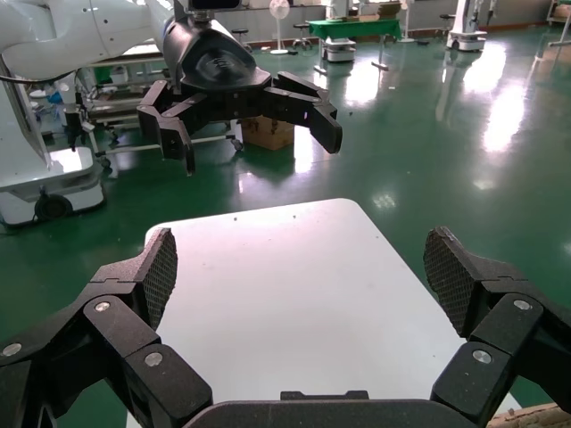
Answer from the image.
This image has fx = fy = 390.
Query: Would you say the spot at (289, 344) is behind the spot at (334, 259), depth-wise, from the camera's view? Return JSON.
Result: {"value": false}
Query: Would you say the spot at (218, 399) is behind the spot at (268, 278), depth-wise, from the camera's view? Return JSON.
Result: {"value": false}
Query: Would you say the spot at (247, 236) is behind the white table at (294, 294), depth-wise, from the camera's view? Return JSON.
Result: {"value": true}
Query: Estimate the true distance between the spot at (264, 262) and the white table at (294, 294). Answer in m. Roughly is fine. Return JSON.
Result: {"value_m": 0.12}
